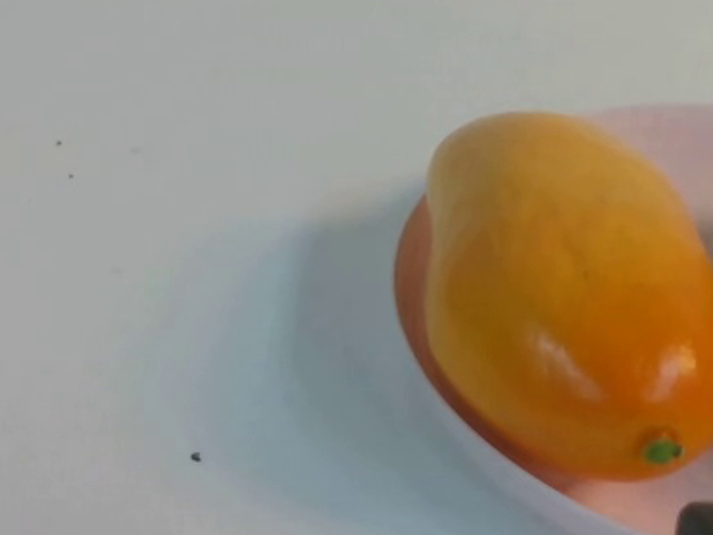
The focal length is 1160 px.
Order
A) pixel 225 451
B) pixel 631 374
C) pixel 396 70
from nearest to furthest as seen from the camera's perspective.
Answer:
1. pixel 631 374
2. pixel 225 451
3. pixel 396 70

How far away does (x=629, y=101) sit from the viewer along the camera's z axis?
41.0cm

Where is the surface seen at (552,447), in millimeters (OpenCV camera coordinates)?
(42, 39, 249)

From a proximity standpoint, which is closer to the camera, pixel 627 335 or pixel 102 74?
pixel 627 335

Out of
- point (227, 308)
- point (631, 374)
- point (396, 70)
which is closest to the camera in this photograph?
point (631, 374)

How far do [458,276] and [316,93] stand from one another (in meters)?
0.18

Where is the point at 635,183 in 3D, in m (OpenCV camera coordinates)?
(0.064, -0.019, 0.273)

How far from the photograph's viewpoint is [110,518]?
26.8 centimetres

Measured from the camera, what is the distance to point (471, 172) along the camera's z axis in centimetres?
28.4

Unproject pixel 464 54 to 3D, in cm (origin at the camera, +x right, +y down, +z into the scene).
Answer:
(4.0, -7.8, 43.9)

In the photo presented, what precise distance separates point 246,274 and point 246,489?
8.3cm

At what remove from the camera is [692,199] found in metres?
0.36

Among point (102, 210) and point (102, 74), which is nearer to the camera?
point (102, 210)

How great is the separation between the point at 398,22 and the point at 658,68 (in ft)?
0.33

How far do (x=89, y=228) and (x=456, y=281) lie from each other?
0.15 m

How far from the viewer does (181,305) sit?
1.080 feet

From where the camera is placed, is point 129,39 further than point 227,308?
Yes

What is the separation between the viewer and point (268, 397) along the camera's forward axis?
29.9cm

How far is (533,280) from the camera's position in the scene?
249mm

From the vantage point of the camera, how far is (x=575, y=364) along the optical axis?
0.781 feet

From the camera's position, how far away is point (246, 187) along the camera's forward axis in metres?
0.37

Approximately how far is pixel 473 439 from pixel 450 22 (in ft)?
0.78

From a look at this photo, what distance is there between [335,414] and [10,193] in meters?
0.15
